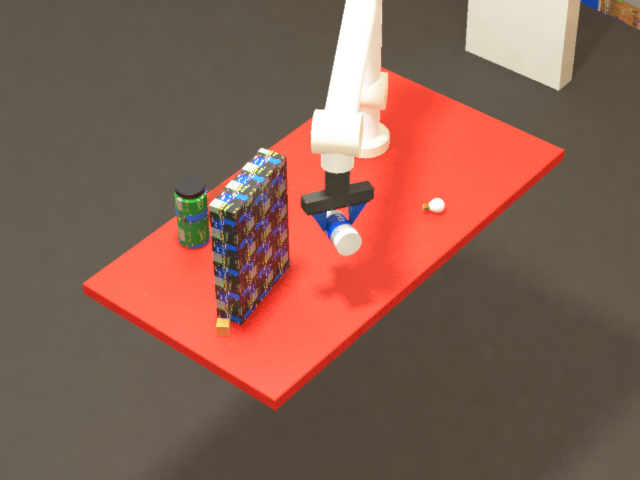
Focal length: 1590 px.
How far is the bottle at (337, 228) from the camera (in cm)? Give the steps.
Physical span ≈ 9.4 cm
Edge pixels: (327, 214), (354, 251)
Apparent span = √((354 − 327)² + (251 − 214)²) = 46 px
Distance from the camera = focal length × physical span / apparent span = 1590 × 9.4 / 46 = 324.9 cm
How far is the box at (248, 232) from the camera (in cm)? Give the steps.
Physical span ≈ 31.0 cm
Edge pixels: (247, 163), (251, 312)
Apparent span = √((251 − 247)² + (312 − 163)²) = 149 px
Distance from the camera = focal length × physical span / apparent span = 1590 × 31.0 / 149 = 330.8 cm
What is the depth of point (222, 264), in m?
3.068
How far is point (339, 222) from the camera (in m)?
3.108
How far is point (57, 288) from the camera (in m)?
4.515
